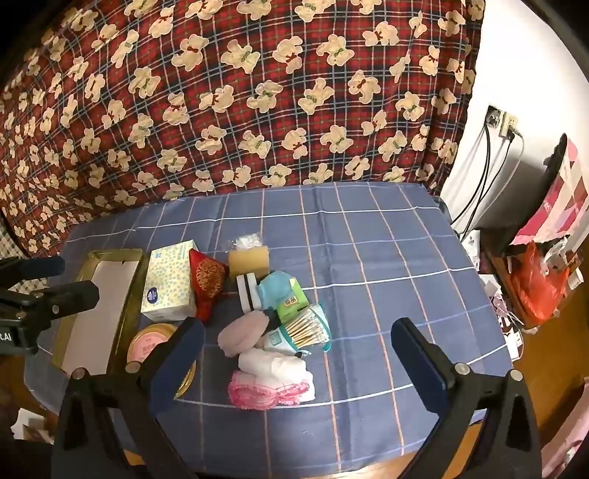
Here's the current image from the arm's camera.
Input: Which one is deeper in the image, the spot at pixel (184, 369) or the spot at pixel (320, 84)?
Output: The spot at pixel (320, 84)
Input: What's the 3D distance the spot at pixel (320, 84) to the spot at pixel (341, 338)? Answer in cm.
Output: 46.7 centimetres
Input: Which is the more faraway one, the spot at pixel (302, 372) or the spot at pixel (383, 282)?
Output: The spot at pixel (383, 282)
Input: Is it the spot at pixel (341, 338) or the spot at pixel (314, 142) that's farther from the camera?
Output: The spot at pixel (314, 142)
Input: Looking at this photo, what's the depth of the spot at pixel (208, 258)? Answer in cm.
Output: 34.7 centimetres
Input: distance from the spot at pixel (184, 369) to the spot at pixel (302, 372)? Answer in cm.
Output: 17.7 centimetres
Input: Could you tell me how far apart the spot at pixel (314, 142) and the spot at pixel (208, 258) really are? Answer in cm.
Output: 34.3 centimetres
